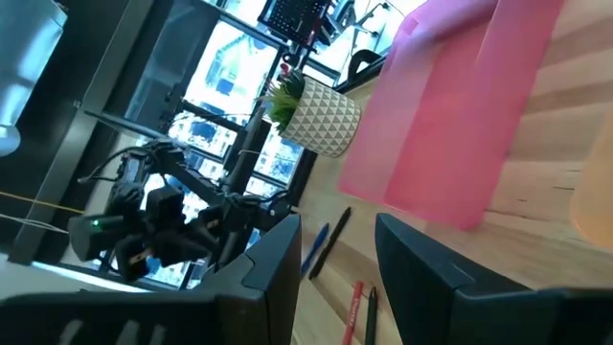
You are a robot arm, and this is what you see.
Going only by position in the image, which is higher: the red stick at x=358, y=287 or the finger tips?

The finger tips

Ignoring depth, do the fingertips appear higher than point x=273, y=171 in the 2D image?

No

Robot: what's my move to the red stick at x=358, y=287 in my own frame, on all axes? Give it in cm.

Right: 4.7 centimeters, down: 21.9 centimeters, forward: 22.3 centimeters

